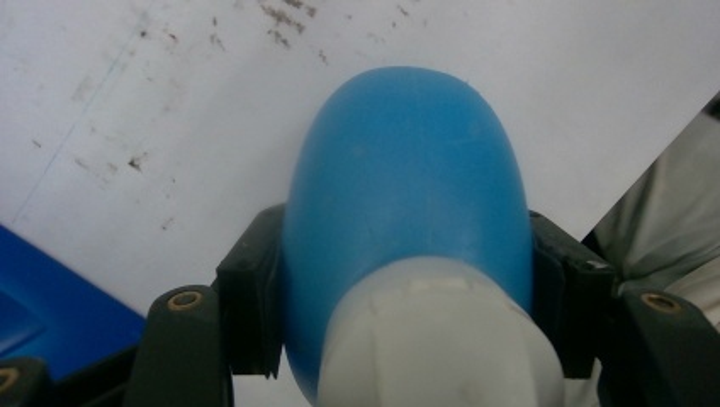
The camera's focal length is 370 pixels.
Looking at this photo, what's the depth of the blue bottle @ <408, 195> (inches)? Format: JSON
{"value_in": 3.0}
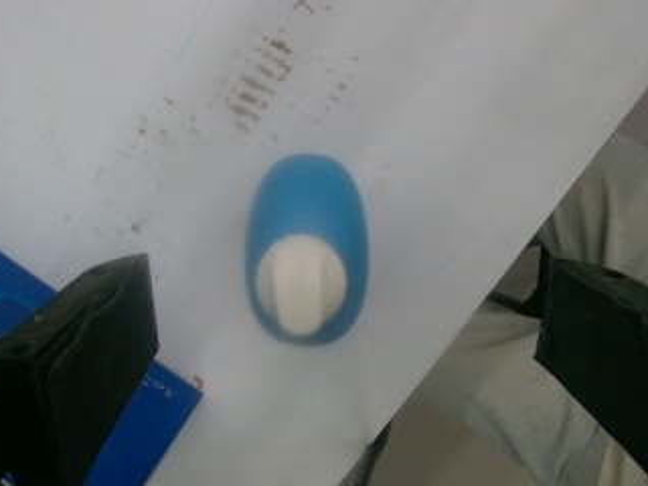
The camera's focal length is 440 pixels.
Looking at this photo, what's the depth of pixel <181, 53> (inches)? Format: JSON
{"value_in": 12.9}
